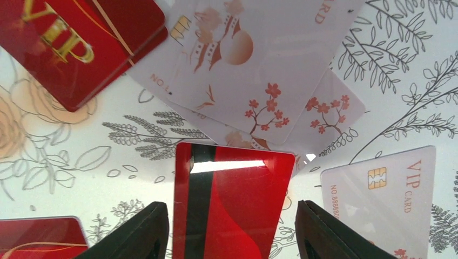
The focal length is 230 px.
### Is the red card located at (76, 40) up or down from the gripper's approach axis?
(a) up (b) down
(a)

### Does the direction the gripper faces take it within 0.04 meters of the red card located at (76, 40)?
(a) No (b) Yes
(a)

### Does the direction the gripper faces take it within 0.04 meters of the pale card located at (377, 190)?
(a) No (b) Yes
(a)

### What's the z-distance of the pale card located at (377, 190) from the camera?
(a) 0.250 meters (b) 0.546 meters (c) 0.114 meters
(c)

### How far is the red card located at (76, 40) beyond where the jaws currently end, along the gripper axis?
0.017 meters

